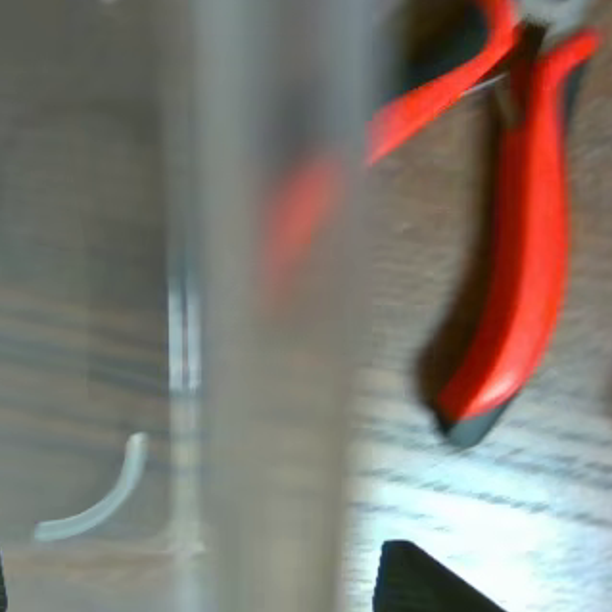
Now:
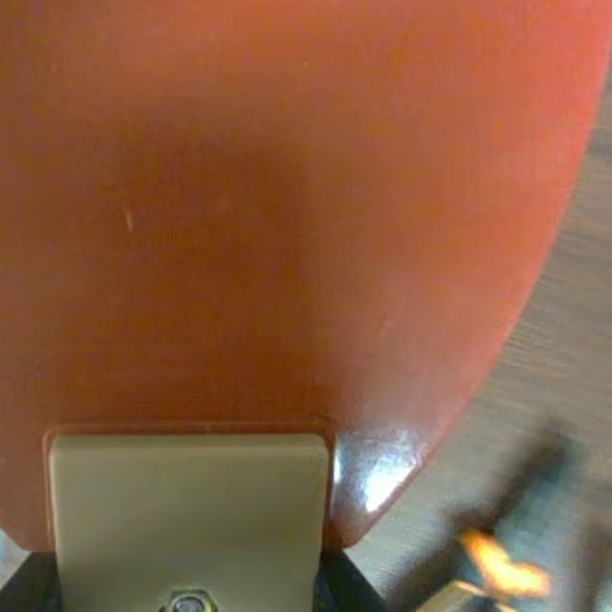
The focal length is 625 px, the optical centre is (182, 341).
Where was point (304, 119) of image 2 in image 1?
out of view
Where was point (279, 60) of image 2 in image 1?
out of view
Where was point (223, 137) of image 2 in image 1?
out of view
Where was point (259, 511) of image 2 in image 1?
out of view
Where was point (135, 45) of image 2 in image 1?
out of view
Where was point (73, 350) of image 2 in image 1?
out of view
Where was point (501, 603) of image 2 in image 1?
out of view
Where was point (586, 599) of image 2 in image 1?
out of view
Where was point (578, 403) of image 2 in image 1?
out of view
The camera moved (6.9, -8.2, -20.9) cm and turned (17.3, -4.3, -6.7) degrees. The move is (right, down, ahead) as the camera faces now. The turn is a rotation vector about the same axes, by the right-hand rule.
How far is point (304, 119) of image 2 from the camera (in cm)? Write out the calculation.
In image 1: out of view, so can't triangulate
Depth ≈ 6.9 cm
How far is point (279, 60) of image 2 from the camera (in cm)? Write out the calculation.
In image 1: out of view, so can't triangulate
Depth ≈ 6.7 cm
